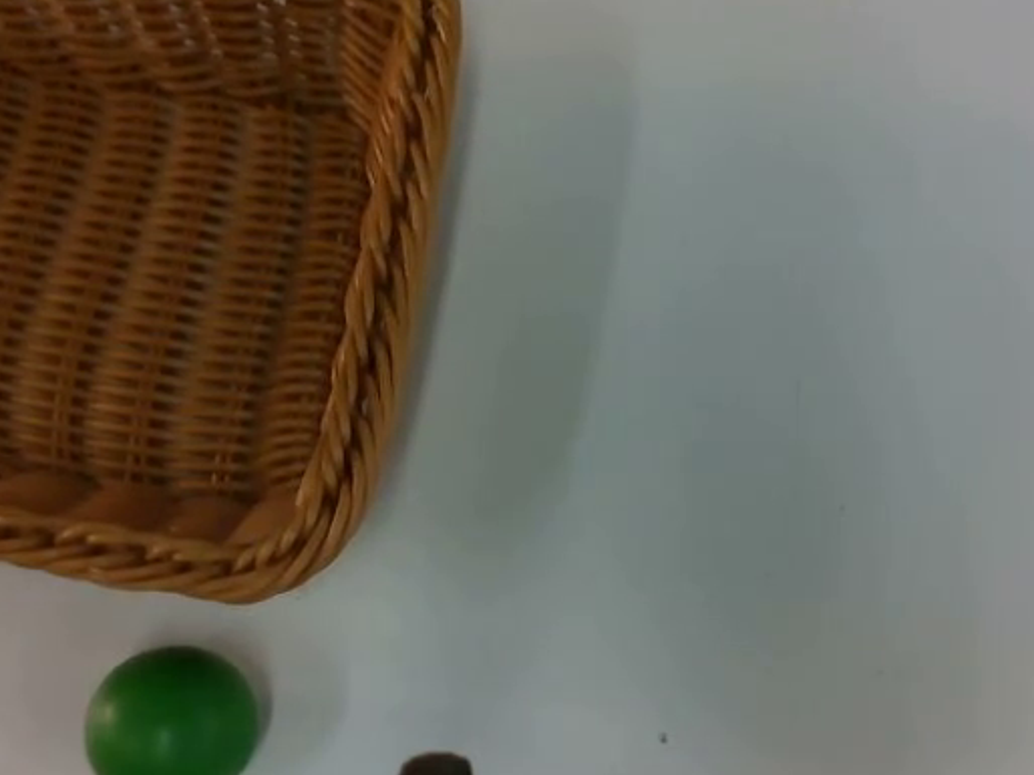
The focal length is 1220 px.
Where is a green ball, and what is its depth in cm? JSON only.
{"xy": [171, 729], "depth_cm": 31.9}
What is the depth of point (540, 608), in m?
0.36
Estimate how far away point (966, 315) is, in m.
0.37
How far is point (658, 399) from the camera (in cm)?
36.9
